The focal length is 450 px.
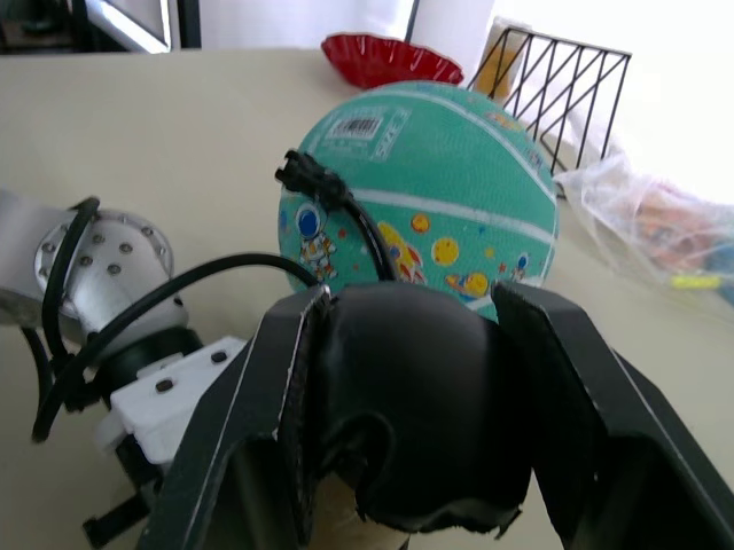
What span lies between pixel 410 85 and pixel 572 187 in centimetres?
31.4

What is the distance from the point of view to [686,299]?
428 mm

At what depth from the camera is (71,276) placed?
0.643ft

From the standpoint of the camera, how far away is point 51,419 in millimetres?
170

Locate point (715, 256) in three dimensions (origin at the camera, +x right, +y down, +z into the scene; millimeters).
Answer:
(359, -17, 465)

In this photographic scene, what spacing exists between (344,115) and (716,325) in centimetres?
38.9

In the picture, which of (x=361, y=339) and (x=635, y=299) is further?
(x=635, y=299)

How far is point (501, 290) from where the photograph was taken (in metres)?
0.085

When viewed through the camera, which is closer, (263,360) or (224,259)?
(263,360)

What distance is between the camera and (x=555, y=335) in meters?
0.067

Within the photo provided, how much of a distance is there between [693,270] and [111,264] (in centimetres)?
50.4

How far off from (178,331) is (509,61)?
607mm

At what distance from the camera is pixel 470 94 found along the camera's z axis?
24.5 centimetres

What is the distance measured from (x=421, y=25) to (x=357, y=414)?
1072mm

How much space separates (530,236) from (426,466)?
0.183 m

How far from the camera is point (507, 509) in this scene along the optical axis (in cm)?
6.6

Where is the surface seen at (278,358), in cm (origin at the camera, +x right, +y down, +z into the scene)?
(-1.3, 1.3, 6.6)

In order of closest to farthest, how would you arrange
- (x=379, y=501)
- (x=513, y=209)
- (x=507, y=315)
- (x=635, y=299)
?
(x=379, y=501), (x=507, y=315), (x=513, y=209), (x=635, y=299)

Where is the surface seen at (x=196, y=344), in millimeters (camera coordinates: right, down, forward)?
(-83, 35, 215)

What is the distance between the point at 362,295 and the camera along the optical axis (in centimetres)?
8.0

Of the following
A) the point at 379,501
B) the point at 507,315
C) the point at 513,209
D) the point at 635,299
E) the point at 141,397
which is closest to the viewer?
the point at 379,501

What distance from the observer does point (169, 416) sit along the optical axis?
140mm

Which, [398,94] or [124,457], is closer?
[124,457]
